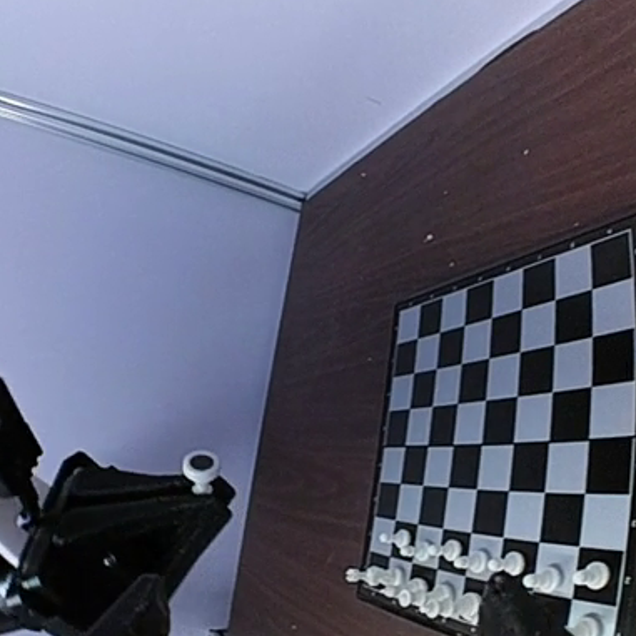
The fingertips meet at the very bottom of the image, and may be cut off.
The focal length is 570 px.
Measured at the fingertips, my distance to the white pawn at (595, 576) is 246 mm.
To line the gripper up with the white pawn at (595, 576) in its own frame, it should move 151 mm to the right and 154 mm down.
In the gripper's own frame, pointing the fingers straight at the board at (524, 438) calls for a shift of 135 mm to the right and 134 mm down.
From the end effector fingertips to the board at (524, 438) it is 293 mm.
